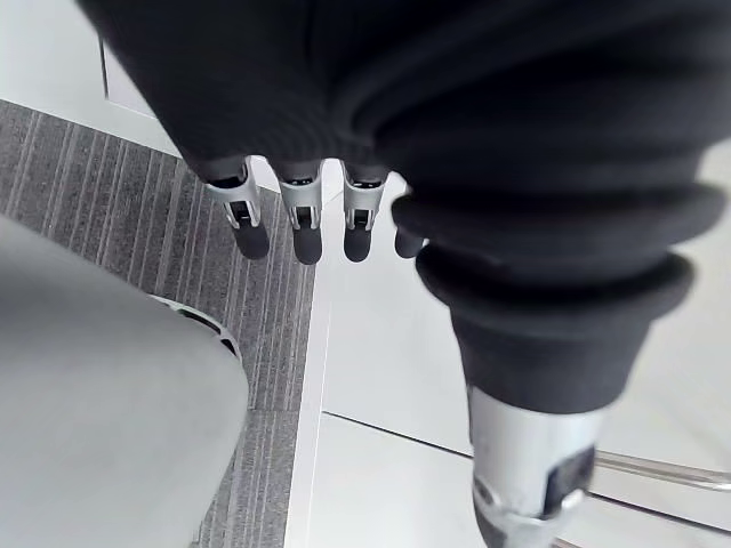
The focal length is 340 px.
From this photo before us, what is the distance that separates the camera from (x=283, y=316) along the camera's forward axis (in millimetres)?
636

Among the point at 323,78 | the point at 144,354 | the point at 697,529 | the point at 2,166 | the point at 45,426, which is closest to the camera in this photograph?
the point at 323,78

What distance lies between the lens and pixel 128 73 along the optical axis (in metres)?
0.065

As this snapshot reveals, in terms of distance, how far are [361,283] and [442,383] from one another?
0.764 ft

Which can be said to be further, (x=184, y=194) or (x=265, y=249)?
(x=184, y=194)

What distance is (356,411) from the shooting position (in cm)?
48.9

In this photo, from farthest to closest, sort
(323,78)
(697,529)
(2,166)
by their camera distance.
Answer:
(2,166) > (697,529) > (323,78)

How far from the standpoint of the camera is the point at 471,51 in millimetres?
41

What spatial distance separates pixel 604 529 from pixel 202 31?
11.73 inches

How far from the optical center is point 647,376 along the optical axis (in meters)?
0.202

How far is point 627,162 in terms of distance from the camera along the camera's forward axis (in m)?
0.043

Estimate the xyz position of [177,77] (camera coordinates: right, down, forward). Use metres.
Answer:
(-0.036, -0.037, 0.063)

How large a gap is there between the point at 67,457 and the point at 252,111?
0.359 feet

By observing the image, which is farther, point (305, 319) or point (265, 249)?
point (305, 319)

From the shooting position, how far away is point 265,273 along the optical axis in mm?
627

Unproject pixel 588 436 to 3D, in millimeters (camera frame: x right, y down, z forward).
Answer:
(42, 30, 66)

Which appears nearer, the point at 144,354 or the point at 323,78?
the point at 323,78

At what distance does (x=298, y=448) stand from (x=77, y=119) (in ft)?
2.044

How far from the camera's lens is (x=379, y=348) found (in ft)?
1.536

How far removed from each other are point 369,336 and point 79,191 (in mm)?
474

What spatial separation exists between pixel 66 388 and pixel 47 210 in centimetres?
54.9

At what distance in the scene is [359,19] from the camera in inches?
1.70

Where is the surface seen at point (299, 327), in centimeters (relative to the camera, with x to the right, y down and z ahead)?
(-14.0, 8.7, 64.8)
